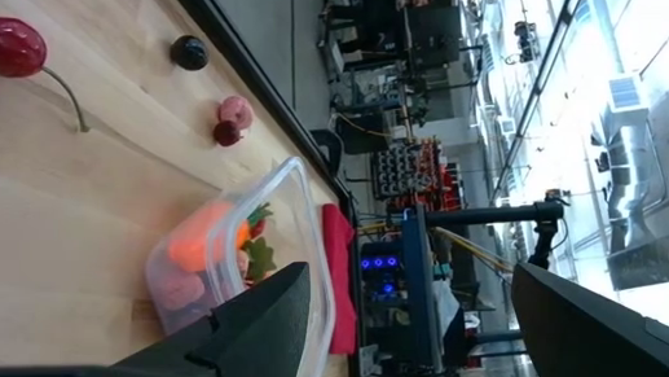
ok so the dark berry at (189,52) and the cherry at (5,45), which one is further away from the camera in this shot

The dark berry

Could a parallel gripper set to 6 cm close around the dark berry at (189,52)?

Yes

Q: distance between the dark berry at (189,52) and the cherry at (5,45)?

14.7 cm

